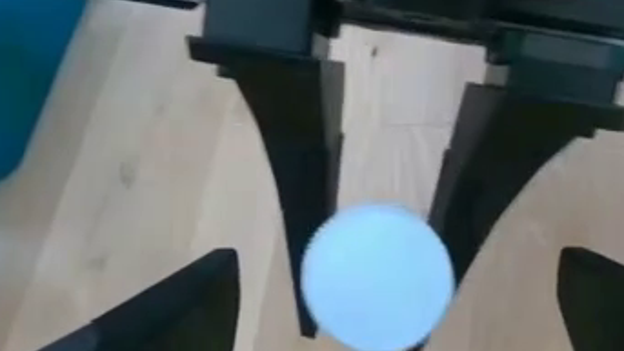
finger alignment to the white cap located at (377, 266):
0.5cm to the left, 0.6cm up.
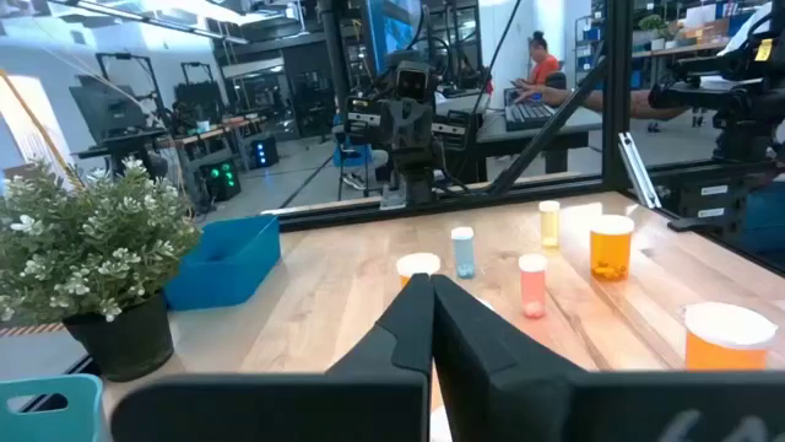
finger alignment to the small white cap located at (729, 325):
20.5cm to the right, 9.3cm down.
